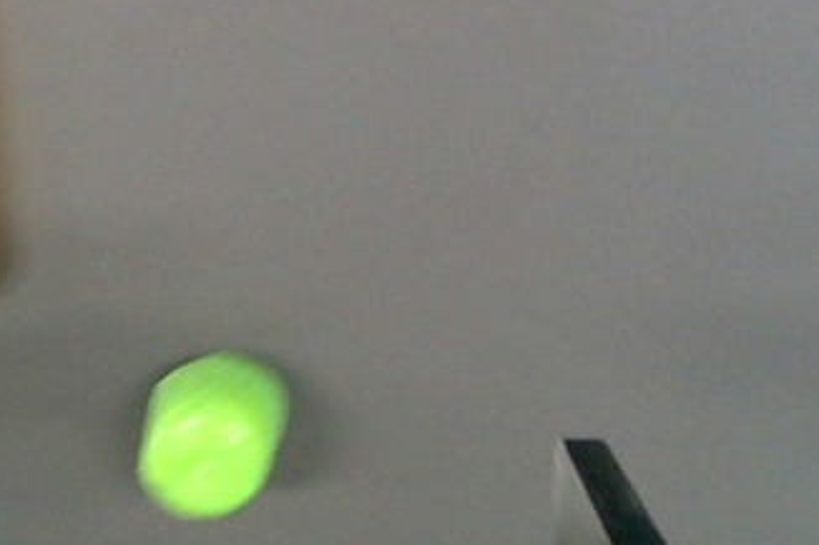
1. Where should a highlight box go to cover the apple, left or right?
Left
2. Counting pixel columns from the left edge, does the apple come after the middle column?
No
